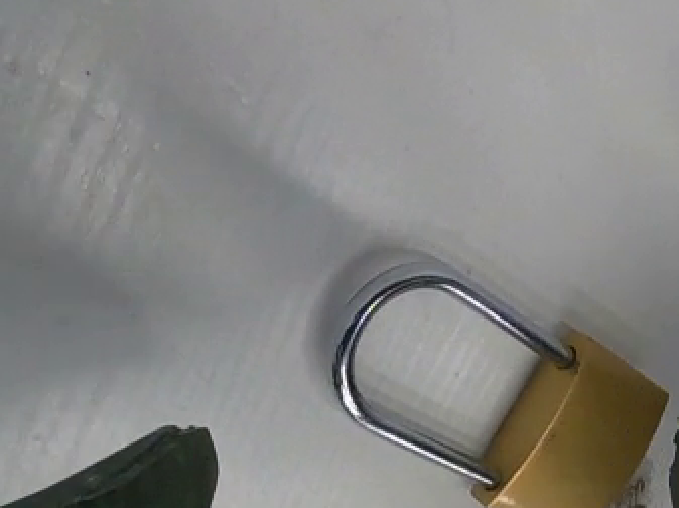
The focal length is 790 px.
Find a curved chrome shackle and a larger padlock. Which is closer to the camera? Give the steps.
Curved chrome shackle: at (428, 275), depth ≈ 19.9 cm
Larger padlock: at (563, 456), depth ≈ 22.5 cm
Comparison: 19.9 < 22.5
Closer to the camera: curved chrome shackle
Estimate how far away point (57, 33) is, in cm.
13.8
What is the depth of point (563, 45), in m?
0.197
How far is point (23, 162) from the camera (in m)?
0.143
